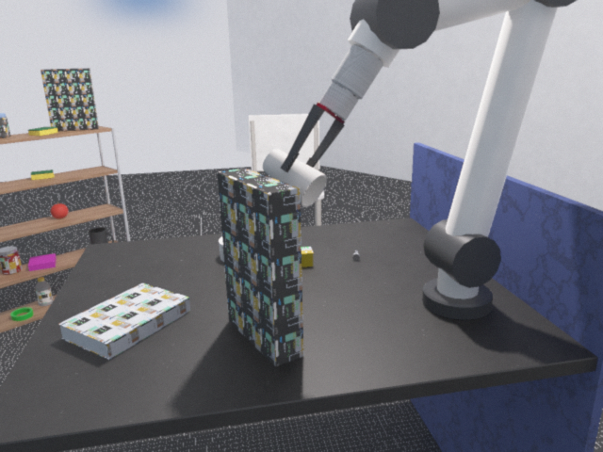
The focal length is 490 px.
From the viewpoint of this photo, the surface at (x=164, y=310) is 38.8 inches away.
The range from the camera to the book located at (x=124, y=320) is 37.3 inches.
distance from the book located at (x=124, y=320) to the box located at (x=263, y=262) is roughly 13.1 inches
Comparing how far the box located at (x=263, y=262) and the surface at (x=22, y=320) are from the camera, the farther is the surface at (x=22, y=320).
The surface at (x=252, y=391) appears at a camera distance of 31.0 inches.
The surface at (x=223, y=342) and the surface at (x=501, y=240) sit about 25.8 inches from each other.
